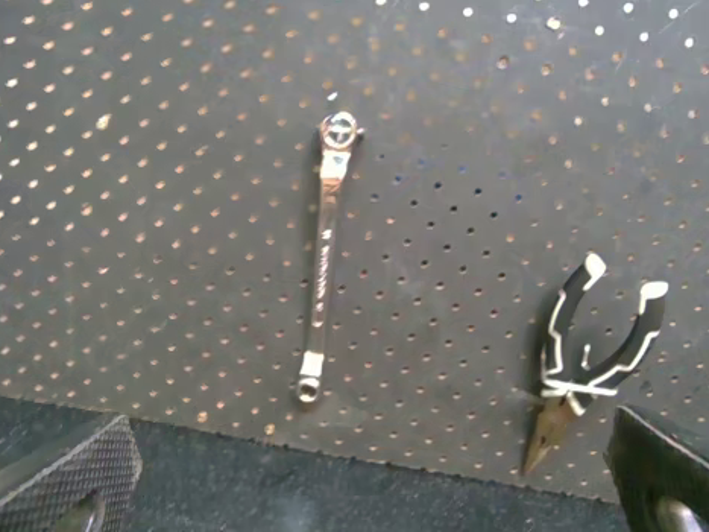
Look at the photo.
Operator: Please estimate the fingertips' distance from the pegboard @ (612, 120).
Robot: 27.6 cm
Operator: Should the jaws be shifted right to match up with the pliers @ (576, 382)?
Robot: yes
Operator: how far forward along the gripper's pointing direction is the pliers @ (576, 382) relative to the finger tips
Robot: 18.2 cm
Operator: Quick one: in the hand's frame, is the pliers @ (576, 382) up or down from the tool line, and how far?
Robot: 13.5 cm down
